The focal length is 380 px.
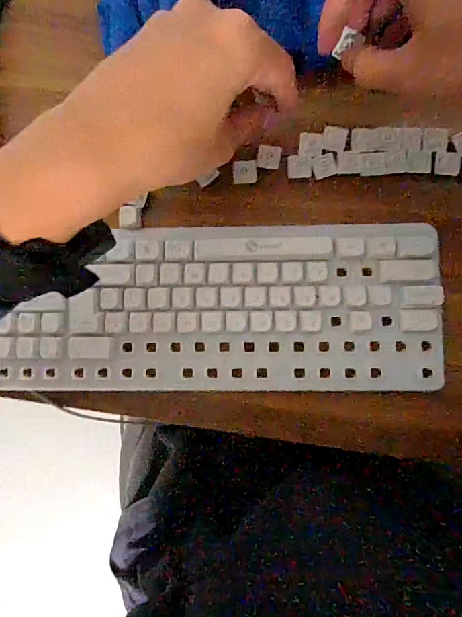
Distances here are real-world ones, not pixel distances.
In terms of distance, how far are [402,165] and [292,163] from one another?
0.283 ft

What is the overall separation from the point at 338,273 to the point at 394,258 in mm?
43

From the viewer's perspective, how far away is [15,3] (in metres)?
0.313

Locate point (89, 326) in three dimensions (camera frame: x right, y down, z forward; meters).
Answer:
(-0.110, 0.014, 0.297)

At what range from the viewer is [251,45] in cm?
18.6

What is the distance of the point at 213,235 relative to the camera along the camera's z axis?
295 mm

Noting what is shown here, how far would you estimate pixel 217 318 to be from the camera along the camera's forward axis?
294mm

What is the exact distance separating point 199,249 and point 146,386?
0.375 ft

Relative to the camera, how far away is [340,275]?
0.963ft

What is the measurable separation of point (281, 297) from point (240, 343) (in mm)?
48

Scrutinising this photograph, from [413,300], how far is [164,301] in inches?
7.48

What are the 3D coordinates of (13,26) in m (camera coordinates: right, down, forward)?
(-0.178, -0.231, 0.313)

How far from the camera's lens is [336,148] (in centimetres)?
30.1

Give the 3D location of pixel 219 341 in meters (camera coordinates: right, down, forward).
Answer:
(-0.009, 0.026, 0.294)

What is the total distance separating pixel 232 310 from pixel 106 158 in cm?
14.8

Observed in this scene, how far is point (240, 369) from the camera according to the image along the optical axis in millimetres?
292

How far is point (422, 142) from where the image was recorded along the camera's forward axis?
297mm

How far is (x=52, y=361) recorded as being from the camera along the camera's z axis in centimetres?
30.0
